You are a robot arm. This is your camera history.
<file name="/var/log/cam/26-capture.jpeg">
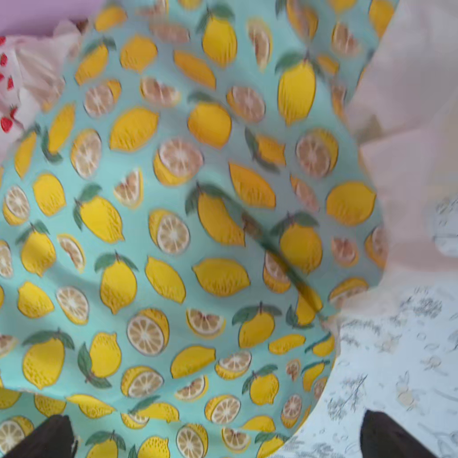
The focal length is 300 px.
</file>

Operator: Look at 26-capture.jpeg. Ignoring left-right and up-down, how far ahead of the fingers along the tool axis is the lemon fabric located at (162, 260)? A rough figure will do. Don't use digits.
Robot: six centimetres
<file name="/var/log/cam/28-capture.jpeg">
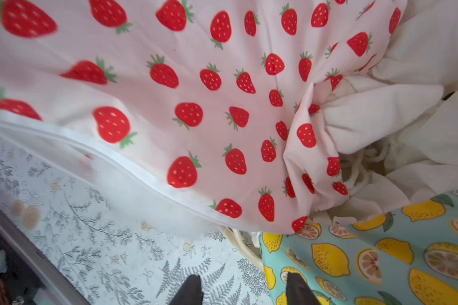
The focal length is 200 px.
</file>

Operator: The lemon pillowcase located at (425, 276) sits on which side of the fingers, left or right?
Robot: right
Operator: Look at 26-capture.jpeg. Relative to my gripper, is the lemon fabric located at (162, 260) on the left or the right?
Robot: left
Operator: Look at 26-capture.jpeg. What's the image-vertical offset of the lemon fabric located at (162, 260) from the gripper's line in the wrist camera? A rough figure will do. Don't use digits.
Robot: three centimetres up
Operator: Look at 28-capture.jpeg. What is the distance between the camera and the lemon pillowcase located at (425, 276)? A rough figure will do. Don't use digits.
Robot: eleven centimetres
